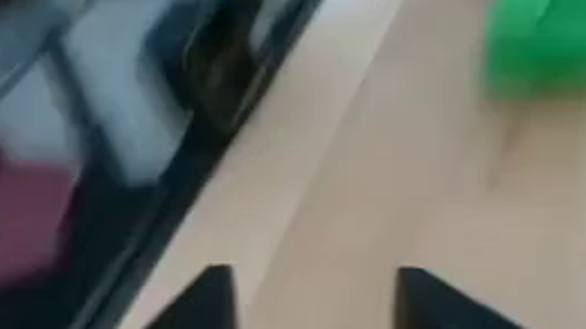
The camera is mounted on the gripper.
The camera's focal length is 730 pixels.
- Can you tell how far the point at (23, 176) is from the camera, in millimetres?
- 581 millimetres
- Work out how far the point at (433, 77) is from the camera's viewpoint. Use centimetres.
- 30.3 centimetres
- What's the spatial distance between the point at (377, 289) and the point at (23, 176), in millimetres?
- 425 millimetres
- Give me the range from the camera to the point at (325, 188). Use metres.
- 0.275 metres
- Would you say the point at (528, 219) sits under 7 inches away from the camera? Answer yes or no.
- No
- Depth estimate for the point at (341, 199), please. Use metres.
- 0.268 metres
